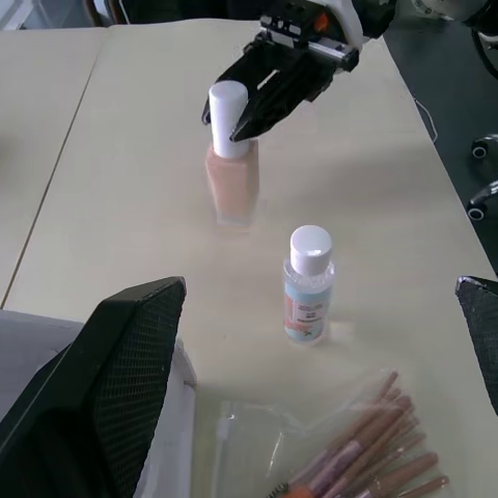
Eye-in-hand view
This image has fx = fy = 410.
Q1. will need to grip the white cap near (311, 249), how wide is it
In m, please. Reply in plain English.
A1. Measured across, the white cap near (311, 249) comes to 0.022m.

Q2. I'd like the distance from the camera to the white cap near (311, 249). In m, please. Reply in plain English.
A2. Measured from the camera, the white cap near (311, 249) is 0.220m away.

